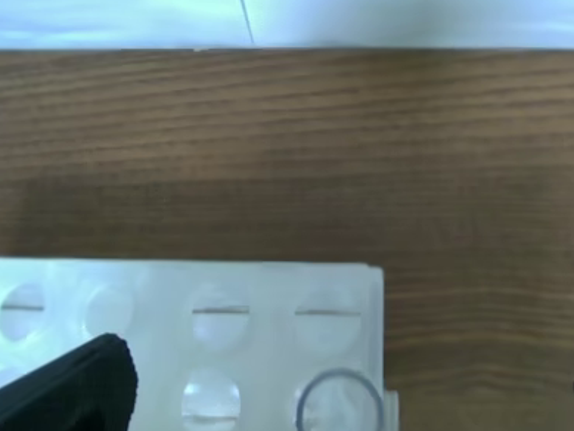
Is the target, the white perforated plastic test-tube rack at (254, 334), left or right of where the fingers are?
Left
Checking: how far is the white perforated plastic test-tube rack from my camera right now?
Around 135 mm
